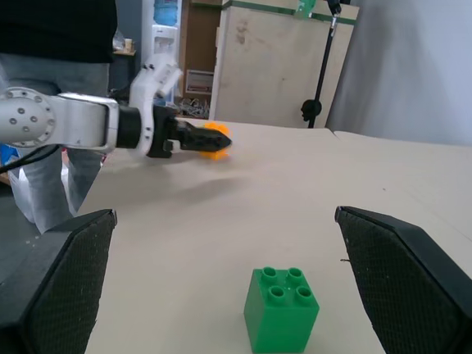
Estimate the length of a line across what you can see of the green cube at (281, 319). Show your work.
True span: about 4.9 cm
Endpoints: (281, 270), (281, 352)
Span in the image = 352 - 270 = 82 px
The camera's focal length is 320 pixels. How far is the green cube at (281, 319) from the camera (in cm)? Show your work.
Distance from the camera = focal length * true span / span in the image = 320 * 4.9 / 82 = 19.1 cm
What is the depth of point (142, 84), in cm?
37.1
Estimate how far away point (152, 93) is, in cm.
37.3
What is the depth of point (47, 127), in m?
0.32
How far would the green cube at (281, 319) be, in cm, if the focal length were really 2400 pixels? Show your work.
Distance from the camera = focal length * true span / span in the image = 2400 * 4.9 / 82 = 143.4 cm
